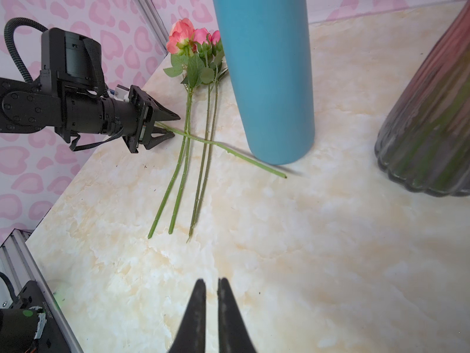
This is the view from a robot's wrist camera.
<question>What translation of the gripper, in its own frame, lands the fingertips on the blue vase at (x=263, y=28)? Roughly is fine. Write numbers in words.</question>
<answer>five centimetres to the right; twelve centimetres up; thirteen centimetres forward</answer>
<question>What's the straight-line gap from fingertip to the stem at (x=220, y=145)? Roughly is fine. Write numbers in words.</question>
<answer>thirty centimetres</answer>
